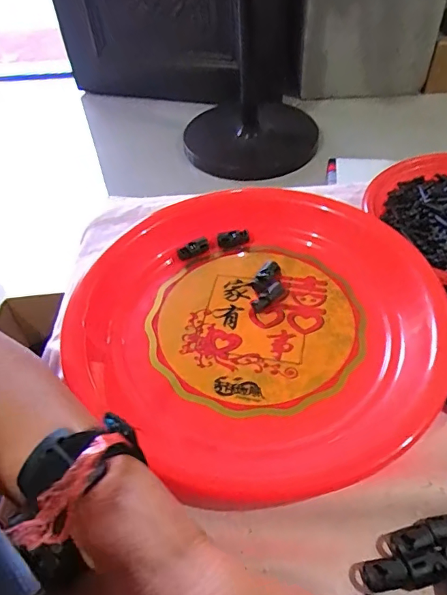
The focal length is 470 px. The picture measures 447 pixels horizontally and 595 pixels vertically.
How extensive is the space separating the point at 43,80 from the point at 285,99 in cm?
93.2

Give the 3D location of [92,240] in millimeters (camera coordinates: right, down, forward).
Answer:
(-116, -50, 417)

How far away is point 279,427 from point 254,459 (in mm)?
28

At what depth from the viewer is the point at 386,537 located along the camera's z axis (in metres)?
0.25

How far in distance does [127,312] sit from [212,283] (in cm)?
7.0

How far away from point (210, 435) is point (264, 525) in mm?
61

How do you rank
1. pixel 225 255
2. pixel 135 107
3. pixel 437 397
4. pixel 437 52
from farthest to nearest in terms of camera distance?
1. pixel 135 107
2. pixel 437 52
3. pixel 225 255
4. pixel 437 397

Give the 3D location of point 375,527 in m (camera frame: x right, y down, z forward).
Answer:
(0.082, 0.124, 0.254)

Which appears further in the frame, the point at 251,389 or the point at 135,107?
the point at 135,107

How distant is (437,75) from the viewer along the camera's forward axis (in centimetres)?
147.2

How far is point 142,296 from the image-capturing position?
369 millimetres

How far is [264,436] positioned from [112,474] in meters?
0.11

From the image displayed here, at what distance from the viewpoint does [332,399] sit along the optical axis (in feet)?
1.01

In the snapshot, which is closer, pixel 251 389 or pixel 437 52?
pixel 251 389

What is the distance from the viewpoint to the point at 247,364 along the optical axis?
0.32 meters

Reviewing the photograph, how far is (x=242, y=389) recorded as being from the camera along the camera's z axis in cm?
31.3

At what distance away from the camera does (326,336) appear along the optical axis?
336 mm

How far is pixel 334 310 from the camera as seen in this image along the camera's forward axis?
350 mm

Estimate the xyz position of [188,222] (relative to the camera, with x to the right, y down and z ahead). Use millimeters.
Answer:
(-29, -63, 395)

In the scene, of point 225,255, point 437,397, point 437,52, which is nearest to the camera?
point 437,397

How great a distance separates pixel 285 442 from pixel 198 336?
0.10 m

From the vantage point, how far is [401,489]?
261mm
